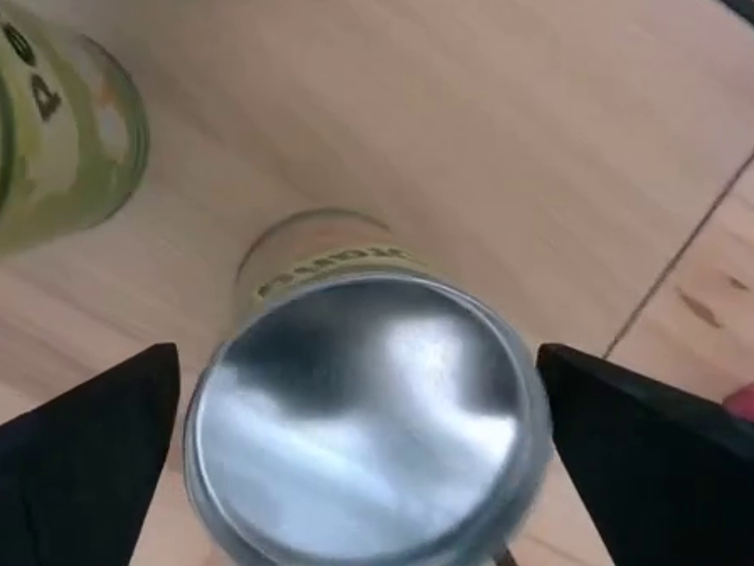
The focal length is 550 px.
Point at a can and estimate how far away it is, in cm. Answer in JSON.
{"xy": [369, 425], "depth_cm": 10.0}
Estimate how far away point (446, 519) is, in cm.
10.3
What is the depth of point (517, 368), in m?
0.098
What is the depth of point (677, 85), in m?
0.189
